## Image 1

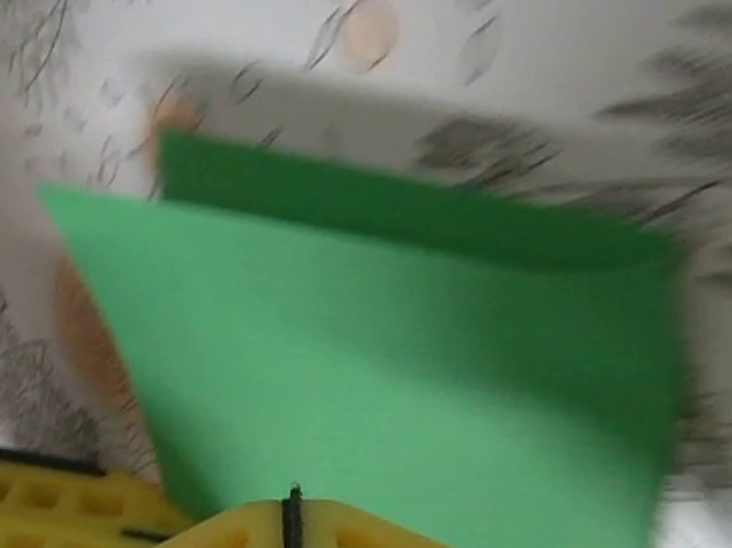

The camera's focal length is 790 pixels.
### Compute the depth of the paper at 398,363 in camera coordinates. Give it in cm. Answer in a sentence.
In camera coordinates, the paper at 398,363 has a depth of 12.2 cm.

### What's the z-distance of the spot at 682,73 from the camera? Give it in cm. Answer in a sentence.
In camera coordinates, the spot at 682,73 has a depth of 8.8 cm.

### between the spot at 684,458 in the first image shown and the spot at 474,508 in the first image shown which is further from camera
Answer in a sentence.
Of the spot at 684,458 in the first image shown and the spot at 474,508 in the first image shown, the one with the larger depth is the spot at 474,508 in the first image shown.

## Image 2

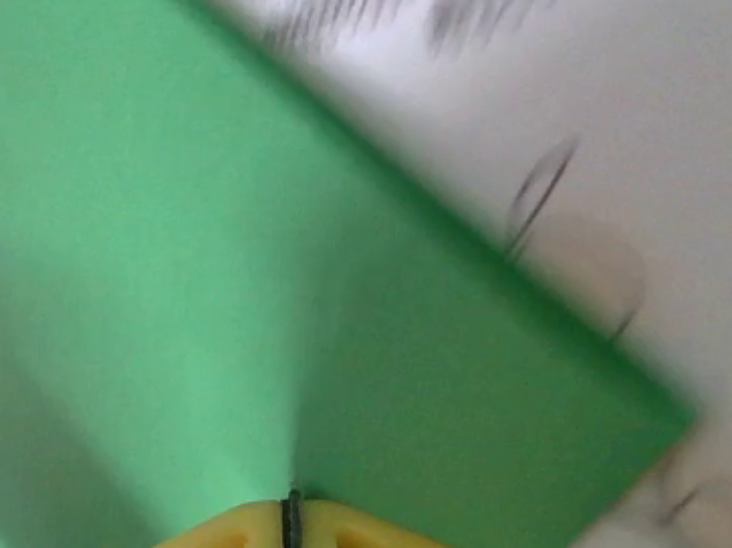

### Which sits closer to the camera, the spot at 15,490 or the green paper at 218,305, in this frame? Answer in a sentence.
Between the spot at 15,490 and the green paper at 218,305, the one that comes first in depth is the green paper at 218,305.

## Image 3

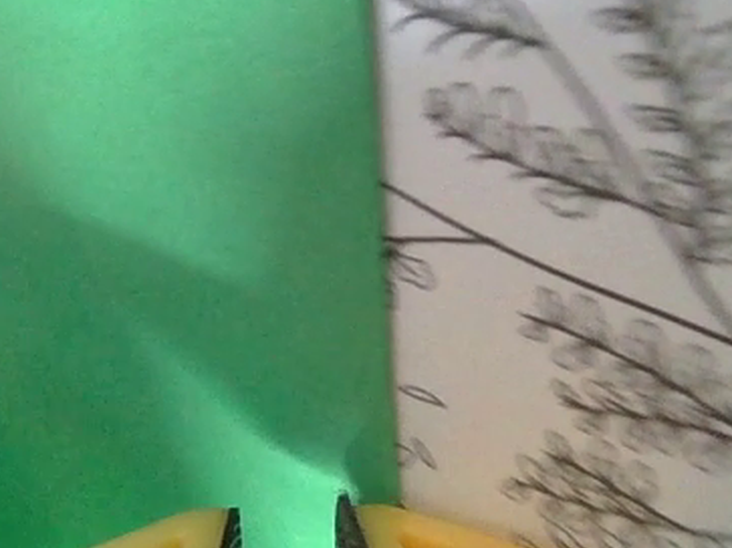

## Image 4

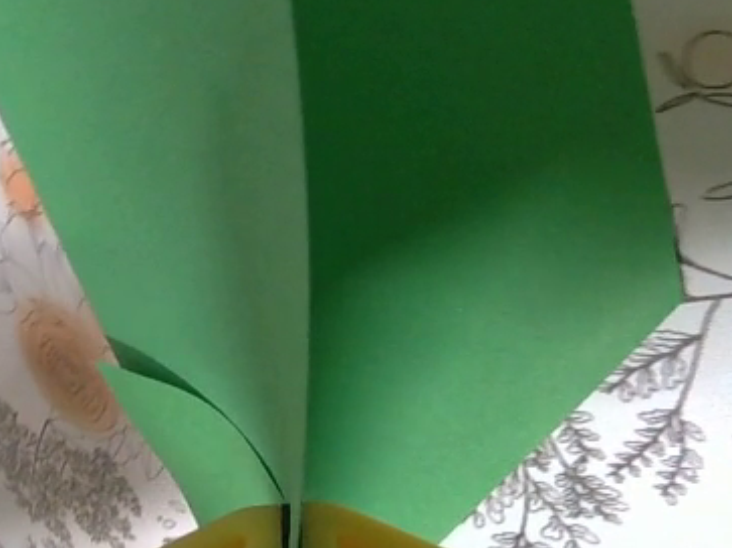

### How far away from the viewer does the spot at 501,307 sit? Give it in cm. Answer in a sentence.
From the viewpoint of this photo, the spot at 501,307 is 11.9 cm away.

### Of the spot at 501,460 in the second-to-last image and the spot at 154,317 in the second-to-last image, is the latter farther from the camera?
Yes

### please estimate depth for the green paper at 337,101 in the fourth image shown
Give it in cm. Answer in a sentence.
The green paper at 337,101 in the fourth image shown lies at roughly 11.5 cm from the camera.

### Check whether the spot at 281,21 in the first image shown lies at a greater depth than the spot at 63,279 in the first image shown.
No

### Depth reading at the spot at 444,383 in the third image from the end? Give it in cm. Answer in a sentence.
The estimated depth of the spot at 444,383 in the third image from the end from the camera is 7.2 cm.

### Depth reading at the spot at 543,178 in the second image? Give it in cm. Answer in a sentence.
The picture puts the spot at 543,178 in the second image at a depth of 6.0 cm.

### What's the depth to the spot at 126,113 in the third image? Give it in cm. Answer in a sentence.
The distance from the camera to the spot at 126,113 in the third image comes out to 8.6 cm.

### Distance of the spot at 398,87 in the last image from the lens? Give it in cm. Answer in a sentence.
In camera coordinates, the spot at 398,87 in the last image has a depth of 11.0 cm.

